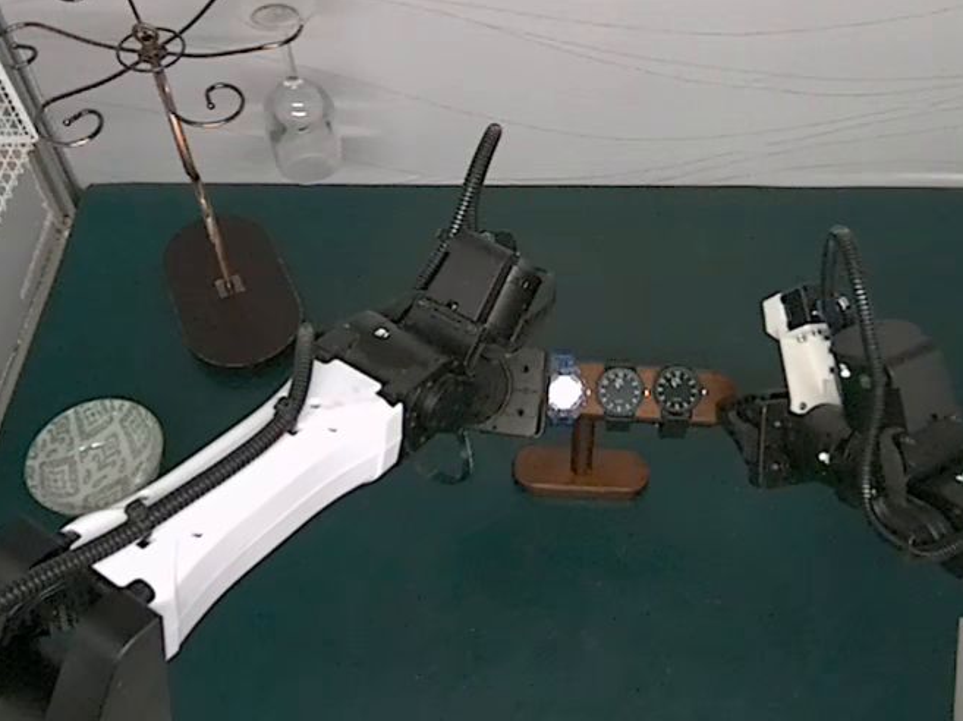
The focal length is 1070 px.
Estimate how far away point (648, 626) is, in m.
0.916
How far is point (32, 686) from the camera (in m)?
0.474
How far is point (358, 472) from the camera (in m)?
0.578
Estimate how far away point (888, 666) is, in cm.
89.4
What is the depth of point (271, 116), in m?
0.994
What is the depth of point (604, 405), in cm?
87.9
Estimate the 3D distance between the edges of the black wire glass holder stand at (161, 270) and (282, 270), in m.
0.127
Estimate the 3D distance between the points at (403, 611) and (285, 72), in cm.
48.7
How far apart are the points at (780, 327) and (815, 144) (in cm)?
46.4
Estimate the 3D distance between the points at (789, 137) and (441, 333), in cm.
66.8
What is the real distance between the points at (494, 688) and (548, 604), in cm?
8.5
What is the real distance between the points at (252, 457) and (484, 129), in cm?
27.6
